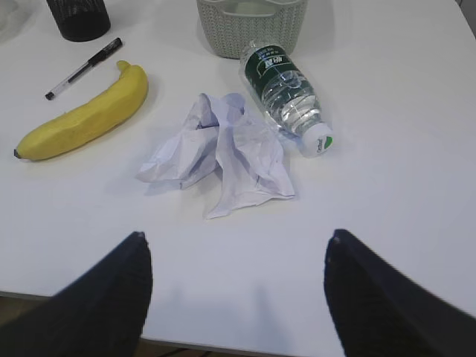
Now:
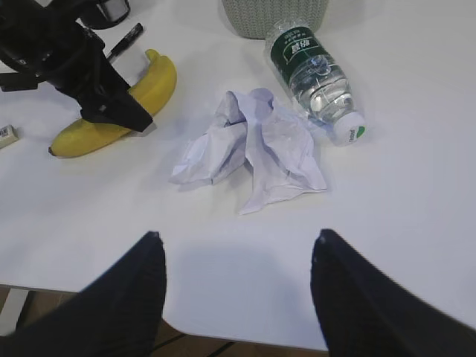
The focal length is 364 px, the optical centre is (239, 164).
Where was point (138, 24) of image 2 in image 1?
[117, 39]
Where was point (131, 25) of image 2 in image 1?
[110, 39]
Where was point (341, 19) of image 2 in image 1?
[312, 46]
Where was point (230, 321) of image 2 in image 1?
[191, 325]
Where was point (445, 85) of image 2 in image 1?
[407, 106]
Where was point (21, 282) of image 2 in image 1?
out of view
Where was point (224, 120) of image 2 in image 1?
[196, 123]
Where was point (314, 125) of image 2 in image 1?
[285, 137]
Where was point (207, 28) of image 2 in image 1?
[185, 46]
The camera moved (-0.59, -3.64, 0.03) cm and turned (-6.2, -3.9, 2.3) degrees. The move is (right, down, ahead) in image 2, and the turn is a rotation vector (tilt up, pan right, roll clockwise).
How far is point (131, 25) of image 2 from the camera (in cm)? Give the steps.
In image 1: (110, 39)
Lens distortion: small
Without the rotation = (110, 39) rotated by (6.2, 3.9, -2.3) degrees = (127, 2)
Disparity in y = 2 - 25 = -23 px
Pixels from centre = 2 - 164 = -162 px
Depth = (focal length * move down - pixels from centre * move ahead) / disparity = (364 * (-3.64) - (-162) * 0.03) / (-23) = (-1324.96 - (-4.86)) / (-23) = -1320.1 / (-23) = 57.4 cm
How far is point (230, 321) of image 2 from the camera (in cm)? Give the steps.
In image 1: (191, 325)
Lens distortion: small
Without the rotation = (191, 325) rotated by (6.2, 3.9, -2.3) degrees = (223, 280)
Disparity in y = 280 - 321 = -41 px
Pixels from centre = 280 - 164 = 116 px
Depth = (focal length * move down - pixels from centre * move ahead) / disparity = (364 * (-3.64) - 116 * 0.03) / (-41) = (-1324.96 - 3.48) / (-41) = -1328.44 / (-41) = 32.4 cm
